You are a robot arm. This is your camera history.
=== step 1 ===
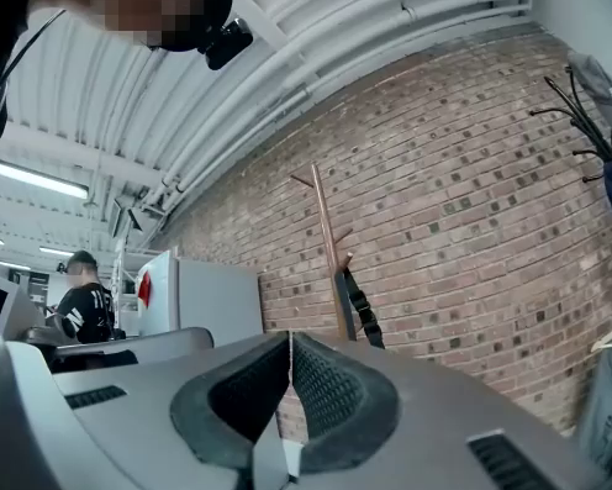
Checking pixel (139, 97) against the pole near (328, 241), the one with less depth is the pole near (328, 241).
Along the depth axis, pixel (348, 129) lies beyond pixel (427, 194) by 25.5 cm.
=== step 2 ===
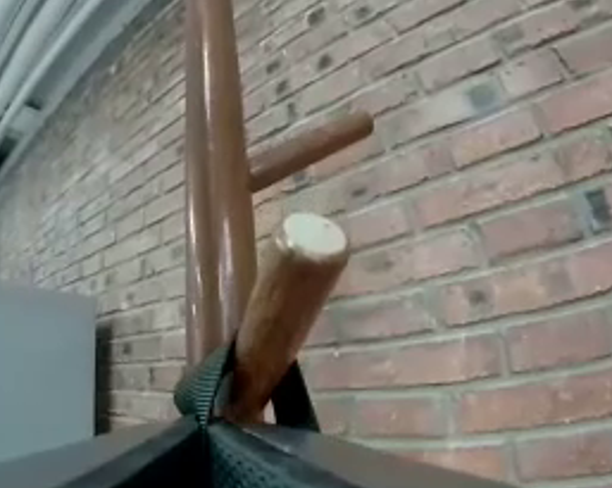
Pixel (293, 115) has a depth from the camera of 58.1 cm.
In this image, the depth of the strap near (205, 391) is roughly 10.5 cm.
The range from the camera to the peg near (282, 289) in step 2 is 9.4 cm.
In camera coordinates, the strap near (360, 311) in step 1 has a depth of 47.7 cm.
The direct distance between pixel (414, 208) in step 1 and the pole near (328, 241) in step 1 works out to 46.5 cm.
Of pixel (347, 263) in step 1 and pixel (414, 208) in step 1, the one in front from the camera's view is pixel (347, 263) in step 1.
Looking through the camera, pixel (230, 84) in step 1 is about 110.3 cm away.
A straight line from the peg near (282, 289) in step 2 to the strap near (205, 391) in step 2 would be 4.3 cm long.
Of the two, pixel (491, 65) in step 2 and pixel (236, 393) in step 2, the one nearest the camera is pixel (236, 393) in step 2.
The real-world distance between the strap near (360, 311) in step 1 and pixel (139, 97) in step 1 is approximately 210.1 cm.
